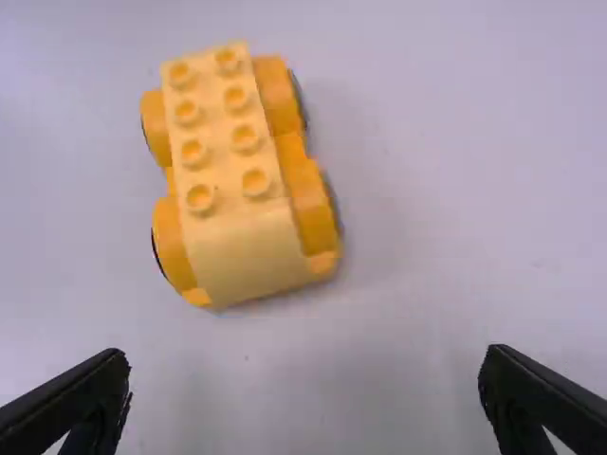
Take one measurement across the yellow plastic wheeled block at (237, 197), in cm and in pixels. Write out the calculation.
True size ~ 8.4 cm
Edges: (201, 52), (262, 296)
Size in pixels = sqrt((262 - 201)**2 + (296 - 52)**2) = 252 px
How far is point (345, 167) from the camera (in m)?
0.15
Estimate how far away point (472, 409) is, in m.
0.11
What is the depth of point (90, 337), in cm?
13.4
